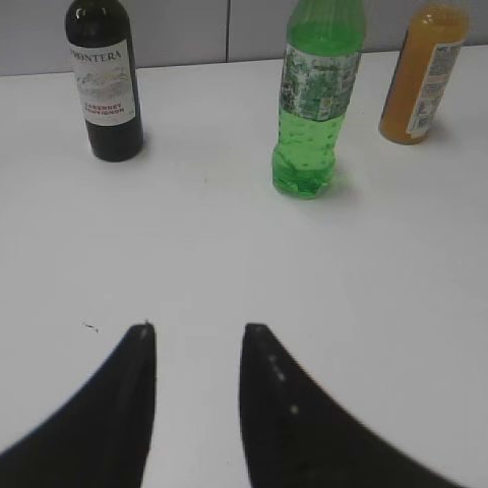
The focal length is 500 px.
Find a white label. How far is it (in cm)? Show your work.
Position in the image: (105, 80)
Opposite edges: (99, 48), (109, 125)
Size in pixels = √((109 − 99)² + (125 − 48)²) = 78 px
Actual size ≈ 8.0 cm
Distance = focal length × actual size / size in pixels = 500 × 8.0 / 78 = 51.3 cm
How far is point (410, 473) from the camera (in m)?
0.064
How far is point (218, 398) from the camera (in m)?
0.365
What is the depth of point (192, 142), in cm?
58.2
